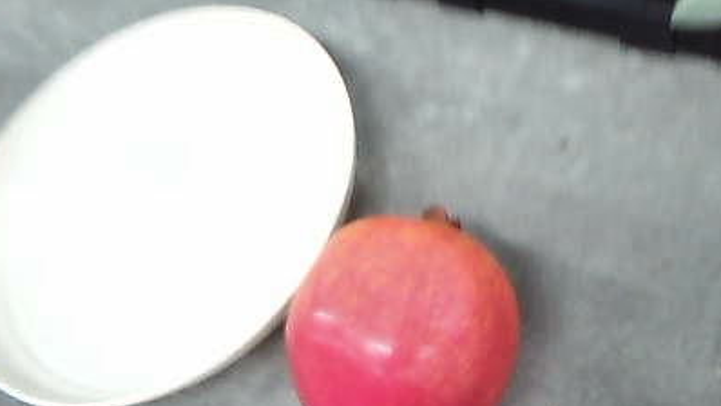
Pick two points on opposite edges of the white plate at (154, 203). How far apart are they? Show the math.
Physical span ≈ 20.0 cm
Edges: (30, 402), (269, 13)
Span in the image = sqrt((269 - 30)^2 + (402 - 13)^2) = 457 px
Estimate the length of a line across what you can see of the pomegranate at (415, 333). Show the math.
Physical span ≈ 7.4 cm
Edges: (285, 333), (519, 333)
Span in the image = 519 - 285 = 234 px
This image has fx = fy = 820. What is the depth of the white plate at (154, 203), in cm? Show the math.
Depth = focal length * physical span / span in the image = 820 * 20.0 / 457 = 35.9 cm
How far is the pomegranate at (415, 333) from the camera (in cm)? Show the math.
Depth = focal length * physical span / span in the image = 820 * 7.4 / 234 = 25.9 cm
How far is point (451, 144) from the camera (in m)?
0.351
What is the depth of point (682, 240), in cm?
30.0
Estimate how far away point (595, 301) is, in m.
0.299
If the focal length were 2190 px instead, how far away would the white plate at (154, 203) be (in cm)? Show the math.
Depth = focal length * physical span / span in the image = 2190 * 20.0 / 457 = 95.8 cm
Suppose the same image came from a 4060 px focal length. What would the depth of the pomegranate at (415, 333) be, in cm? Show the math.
Depth = focal length * physical span / span in the image = 4060 * 7.4 / 234 = 128.4 cm
